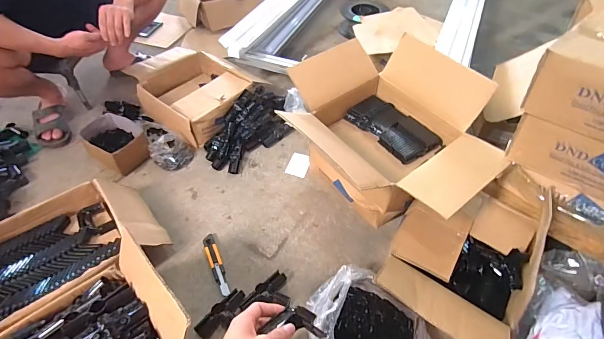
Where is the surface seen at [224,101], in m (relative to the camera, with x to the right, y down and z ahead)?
(-0.265, -0.233, 1.204)

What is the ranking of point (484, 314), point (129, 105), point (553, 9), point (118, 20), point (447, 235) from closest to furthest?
1. point (484, 314)
2. point (447, 235)
3. point (118, 20)
4. point (129, 105)
5. point (553, 9)

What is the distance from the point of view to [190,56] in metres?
1.35

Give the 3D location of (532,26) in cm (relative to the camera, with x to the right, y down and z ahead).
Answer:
(111.3, -69.1, 171.0)

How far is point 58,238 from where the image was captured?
92.0 centimetres

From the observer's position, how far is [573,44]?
0.65 metres

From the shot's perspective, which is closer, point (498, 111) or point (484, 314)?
point (484, 314)

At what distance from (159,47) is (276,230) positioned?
1169mm

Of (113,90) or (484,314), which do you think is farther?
(113,90)

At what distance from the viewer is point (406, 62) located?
3.289ft

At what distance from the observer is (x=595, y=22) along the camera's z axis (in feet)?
2.28

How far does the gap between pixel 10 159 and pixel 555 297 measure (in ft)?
5.25

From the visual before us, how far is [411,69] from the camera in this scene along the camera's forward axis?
3.282ft

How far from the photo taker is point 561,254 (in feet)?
2.67

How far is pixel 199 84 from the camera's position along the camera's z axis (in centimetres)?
135.8

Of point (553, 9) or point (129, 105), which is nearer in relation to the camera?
point (129, 105)

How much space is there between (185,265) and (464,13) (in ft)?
4.56

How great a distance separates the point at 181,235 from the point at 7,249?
1.349 ft

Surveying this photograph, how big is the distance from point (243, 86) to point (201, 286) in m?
0.68

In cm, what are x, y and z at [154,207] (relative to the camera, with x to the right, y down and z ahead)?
(-44.4, 11.6, 107.0)

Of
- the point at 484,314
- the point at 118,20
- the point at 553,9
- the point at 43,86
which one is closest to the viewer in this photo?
the point at 484,314

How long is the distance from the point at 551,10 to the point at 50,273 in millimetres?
2286

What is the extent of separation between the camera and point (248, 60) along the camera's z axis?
4.499 feet
